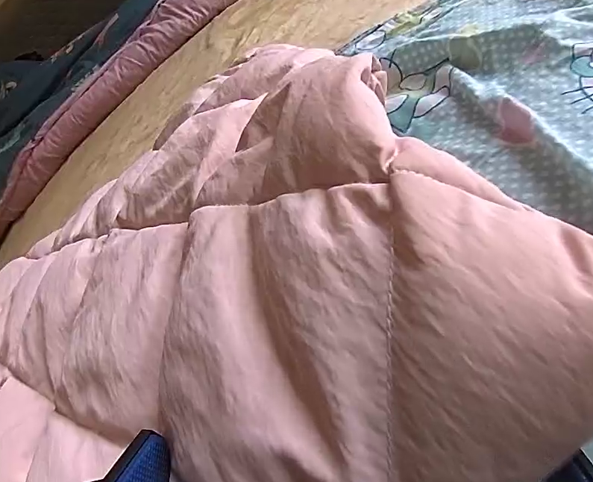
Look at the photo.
Question: Find the distance between the point at (388, 241) and the camera. Answer in inches. Roughly is fine. Return JSON.
Answer: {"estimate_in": 3}

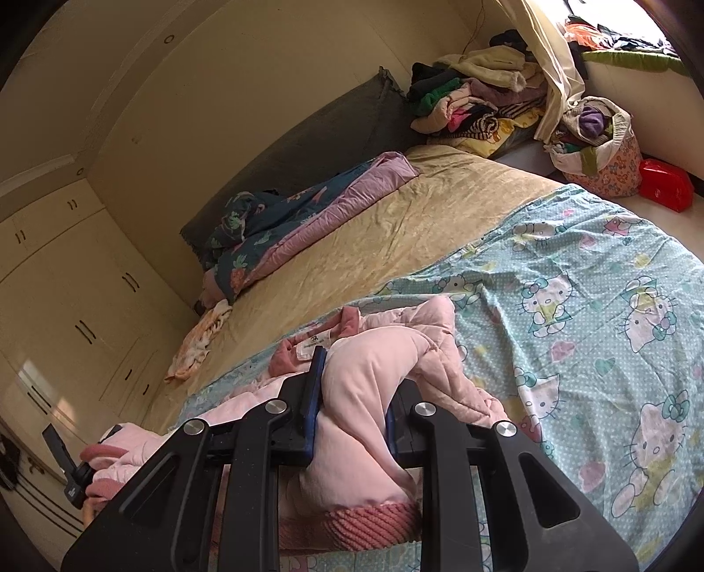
Question: Find the distance between the point at (292, 327) and the camera. Answer in inches. Roughly is fine. Return JSON.
Answer: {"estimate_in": 30}

